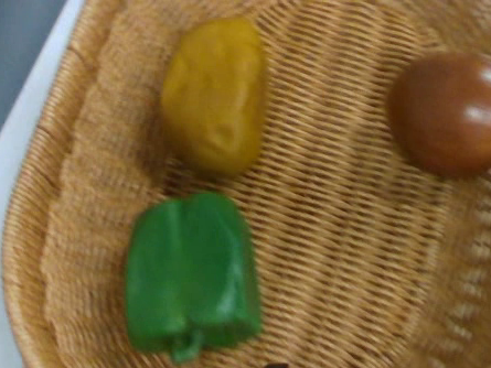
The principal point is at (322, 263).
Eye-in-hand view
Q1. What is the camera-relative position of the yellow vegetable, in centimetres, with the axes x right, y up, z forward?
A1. (-5.8, 8.9, 35.8)

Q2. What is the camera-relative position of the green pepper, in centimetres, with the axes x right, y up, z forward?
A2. (-6.3, -1.8, 32.3)

